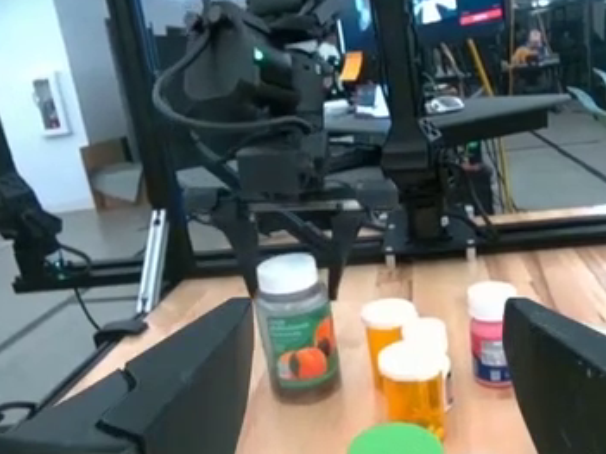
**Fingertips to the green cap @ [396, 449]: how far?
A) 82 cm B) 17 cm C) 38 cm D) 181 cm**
B

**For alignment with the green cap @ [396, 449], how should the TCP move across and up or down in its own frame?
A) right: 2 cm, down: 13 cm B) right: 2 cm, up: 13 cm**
A

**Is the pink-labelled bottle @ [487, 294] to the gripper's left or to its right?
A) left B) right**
B

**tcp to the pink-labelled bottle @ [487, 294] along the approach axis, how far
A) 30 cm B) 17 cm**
A

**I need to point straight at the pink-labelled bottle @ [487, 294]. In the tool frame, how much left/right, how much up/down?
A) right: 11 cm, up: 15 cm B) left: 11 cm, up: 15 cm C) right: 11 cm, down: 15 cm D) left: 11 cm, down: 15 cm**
C

